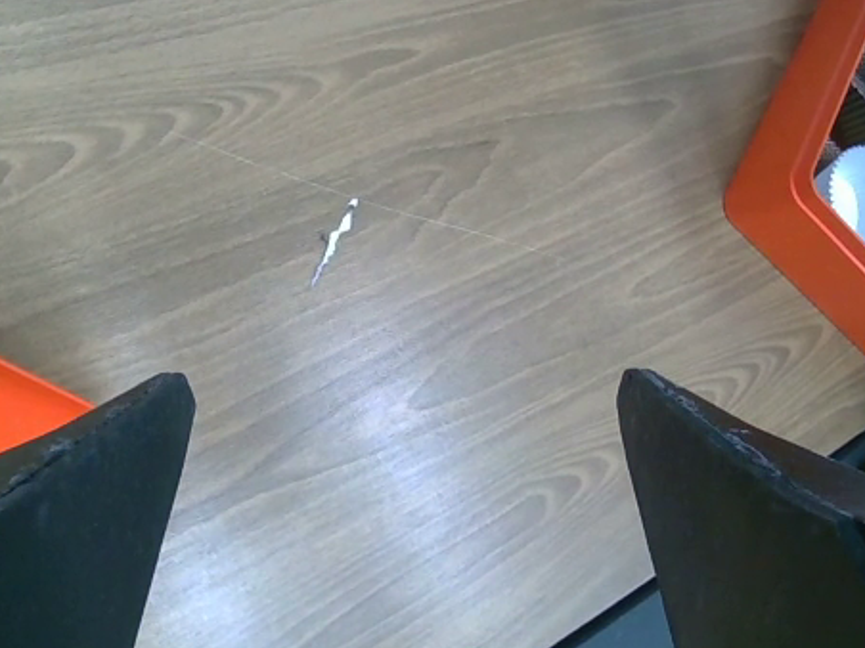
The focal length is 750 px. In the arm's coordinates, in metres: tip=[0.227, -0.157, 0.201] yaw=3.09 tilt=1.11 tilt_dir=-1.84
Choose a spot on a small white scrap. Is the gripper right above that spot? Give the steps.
Small white scrap: pixel (333, 241)
Spot straight below the gripper: (231, 416)
Error right in the image ≈ 0.045 m
Error up in the image ≈ 0.081 m
Image right, in the arm's axes = (cos(yaw), sin(yaw)) = (cos(3.09), sin(3.09)) = (-0.999, 0.052)
Image up, in the arm's axes = (-sin(yaw), cos(yaw)) = (-0.052, -0.999)
Move = error right × image right + error up × image up = 0.045 × (-0.999, 0.052) + 0.081 × (-0.052, -0.999) = (-0.049, -0.079) m
Target = tip + move = (0.227, -0.157) + (-0.049, -0.079) = (0.178, -0.236) m
Distance to move = √((-0.049)² + (-0.079)²) = 0.093 m
Lined up (within 0.02 m)? 0.093 ≥ 0.02, so no
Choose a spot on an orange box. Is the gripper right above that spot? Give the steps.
Orange box: pixel (787, 199)
Spot straight below the gripper: (231, 416)
Error right in the image ≈ 0.301 m
Error up in the image ≈ 0.123 m
Image right, in the arm's axes = (cos(yaw), sin(yaw)) = (cos(3.09), sin(3.09)) = (-0.999, 0.052)
Image up, in the arm's axes = (-sin(yaw), cos(yaw)) = (-0.052, -0.999)
Move = error right × image right + error up × image up = 0.301 × (-0.999, 0.052) + 0.123 × (-0.052, -0.999) = (-0.307, -0.107) m
Target = tip + move = (0.227, -0.157) + (-0.307, -0.107) = (-0.080, -0.264) m
Distance to move = √((-0.307)² + (-0.107)²) = 0.325 m
Lined up (within 0.02 m)? 0.325 ≥ 0.02, so no
